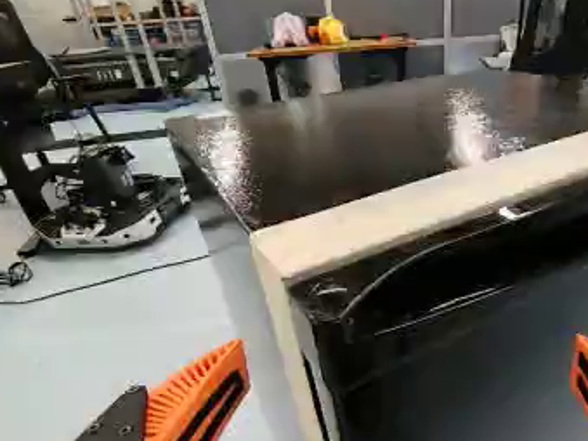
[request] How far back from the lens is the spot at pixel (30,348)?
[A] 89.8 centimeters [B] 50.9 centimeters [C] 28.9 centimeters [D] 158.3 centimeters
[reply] D
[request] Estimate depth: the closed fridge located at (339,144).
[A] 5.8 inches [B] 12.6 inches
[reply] B
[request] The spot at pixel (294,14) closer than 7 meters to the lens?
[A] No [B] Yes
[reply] B
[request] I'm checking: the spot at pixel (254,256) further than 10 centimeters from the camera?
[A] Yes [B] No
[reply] A
